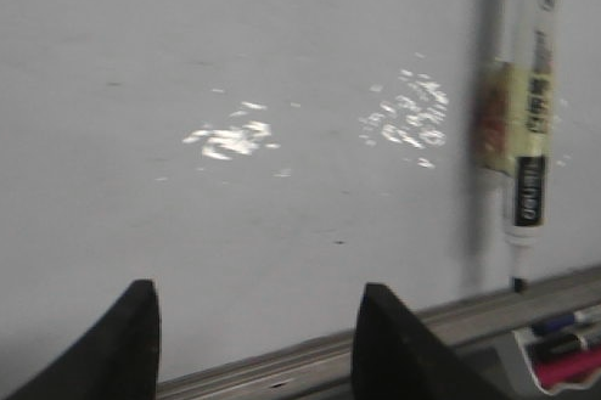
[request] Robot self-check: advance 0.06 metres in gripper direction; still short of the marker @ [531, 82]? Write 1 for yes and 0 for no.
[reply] 1
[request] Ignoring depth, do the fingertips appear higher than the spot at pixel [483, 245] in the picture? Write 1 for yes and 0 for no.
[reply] 0
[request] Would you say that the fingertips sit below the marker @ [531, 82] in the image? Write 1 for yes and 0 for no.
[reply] 1
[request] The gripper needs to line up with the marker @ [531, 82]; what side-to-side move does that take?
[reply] right by 0.108 metres
